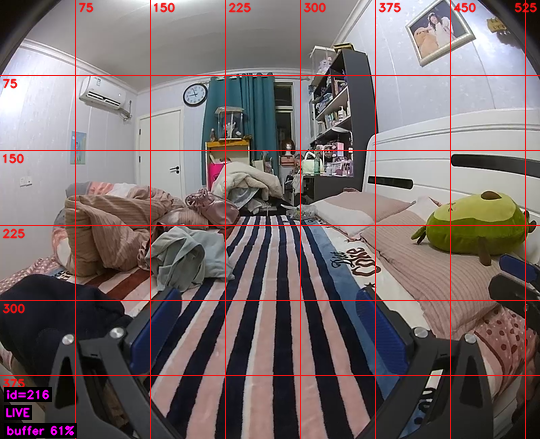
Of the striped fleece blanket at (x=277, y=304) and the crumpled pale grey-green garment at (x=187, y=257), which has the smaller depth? striped fleece blanket
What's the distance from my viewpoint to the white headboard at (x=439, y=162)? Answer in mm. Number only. 677
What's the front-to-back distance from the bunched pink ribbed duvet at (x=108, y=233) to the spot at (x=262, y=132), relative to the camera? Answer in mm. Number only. 2287
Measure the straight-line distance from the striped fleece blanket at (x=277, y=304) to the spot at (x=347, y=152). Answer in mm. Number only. 2062
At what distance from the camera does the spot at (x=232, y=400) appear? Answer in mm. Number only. 206
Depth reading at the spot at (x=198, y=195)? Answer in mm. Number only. 1053
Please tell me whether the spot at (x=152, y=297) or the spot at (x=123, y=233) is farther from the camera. spot at (x=123, y=233)
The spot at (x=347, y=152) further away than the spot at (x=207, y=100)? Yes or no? No.
